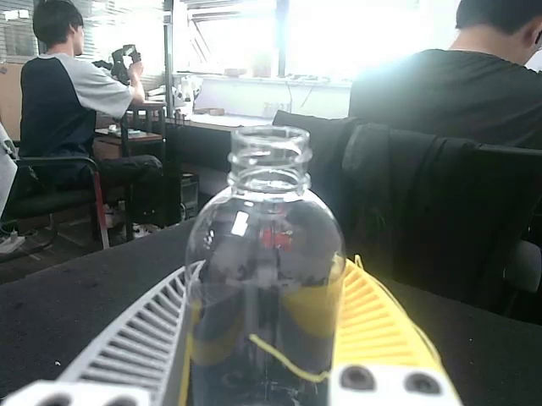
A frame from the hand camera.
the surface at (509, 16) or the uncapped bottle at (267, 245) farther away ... The surface at (509, 16).
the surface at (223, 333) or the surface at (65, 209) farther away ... The surface at (65, 209).
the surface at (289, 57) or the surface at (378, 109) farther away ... The surface at (289, 57).
